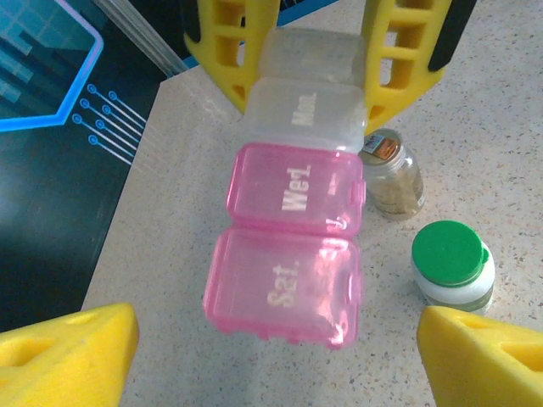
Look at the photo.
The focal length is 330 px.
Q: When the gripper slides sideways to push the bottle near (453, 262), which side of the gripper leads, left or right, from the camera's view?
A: Right.
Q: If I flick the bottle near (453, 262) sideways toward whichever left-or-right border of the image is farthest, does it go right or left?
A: Left.
